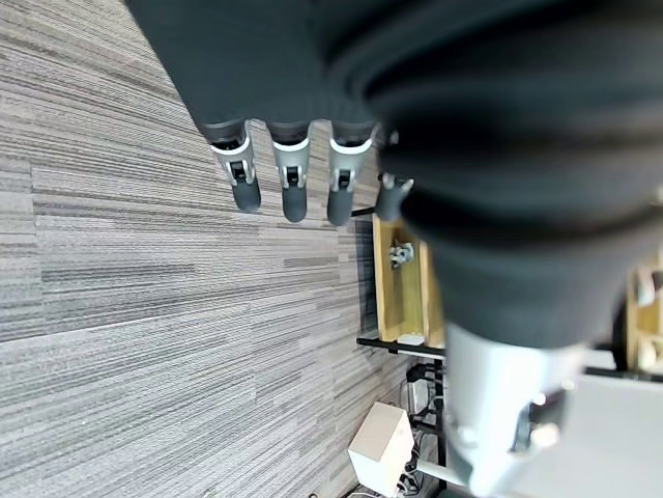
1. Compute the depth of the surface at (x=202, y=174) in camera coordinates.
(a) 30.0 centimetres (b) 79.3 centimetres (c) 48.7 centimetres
b
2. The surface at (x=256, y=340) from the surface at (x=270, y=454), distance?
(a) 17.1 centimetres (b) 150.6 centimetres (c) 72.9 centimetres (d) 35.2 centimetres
d
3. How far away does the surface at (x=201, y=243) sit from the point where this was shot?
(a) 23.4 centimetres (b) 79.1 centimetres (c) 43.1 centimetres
b
